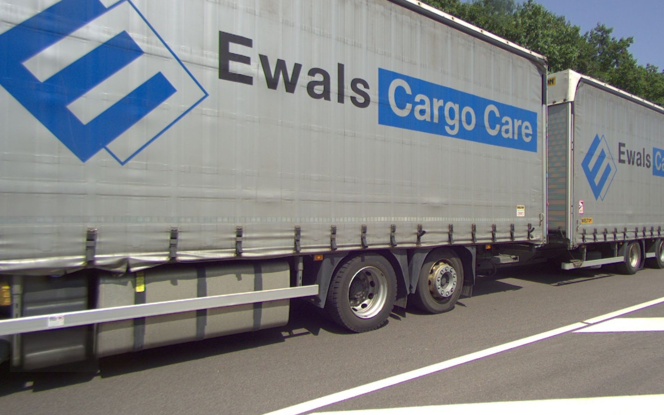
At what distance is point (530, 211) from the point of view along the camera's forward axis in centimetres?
640

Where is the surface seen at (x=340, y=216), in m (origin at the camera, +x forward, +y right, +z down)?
(4.51, 0.11, 0.10)

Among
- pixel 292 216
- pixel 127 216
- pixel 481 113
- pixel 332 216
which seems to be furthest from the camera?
pixel 481 113

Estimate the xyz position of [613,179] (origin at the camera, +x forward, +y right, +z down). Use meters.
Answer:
(8.14, 6.13, -0.58)

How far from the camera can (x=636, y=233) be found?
869 cm

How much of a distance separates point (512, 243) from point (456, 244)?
257cm

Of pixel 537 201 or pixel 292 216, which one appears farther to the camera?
pixel 537 201

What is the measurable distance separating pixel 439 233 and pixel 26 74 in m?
4.51

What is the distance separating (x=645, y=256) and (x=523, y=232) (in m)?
5.96

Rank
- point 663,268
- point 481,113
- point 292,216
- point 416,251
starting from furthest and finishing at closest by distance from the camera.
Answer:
point 663,268 → point 481,113 → point 416,251 → point 292,216

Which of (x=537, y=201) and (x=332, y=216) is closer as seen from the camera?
(x=332, y=216)

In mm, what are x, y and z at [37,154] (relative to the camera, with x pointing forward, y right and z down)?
(2959, -2146, -369)

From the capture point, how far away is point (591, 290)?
6.47 m

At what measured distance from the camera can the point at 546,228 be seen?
6671 mm

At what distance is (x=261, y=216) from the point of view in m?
3.93

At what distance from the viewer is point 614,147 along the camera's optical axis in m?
8.00

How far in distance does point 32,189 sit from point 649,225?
11788 mm

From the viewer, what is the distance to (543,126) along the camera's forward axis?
6.57 m

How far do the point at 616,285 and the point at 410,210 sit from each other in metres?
5.01

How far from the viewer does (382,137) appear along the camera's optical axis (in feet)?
15.2

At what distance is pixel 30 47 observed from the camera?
2.88 meters

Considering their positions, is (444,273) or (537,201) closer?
(444,273)

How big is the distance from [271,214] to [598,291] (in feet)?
19.2
